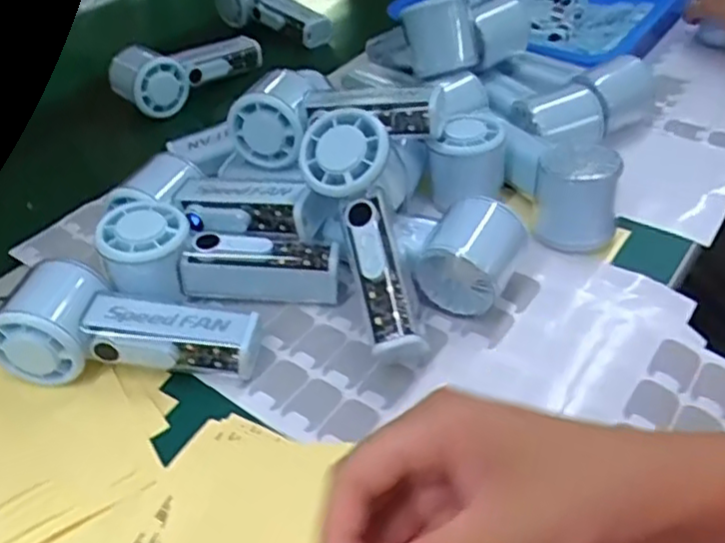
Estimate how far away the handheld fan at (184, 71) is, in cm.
69.9
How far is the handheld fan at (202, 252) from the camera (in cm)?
44.9
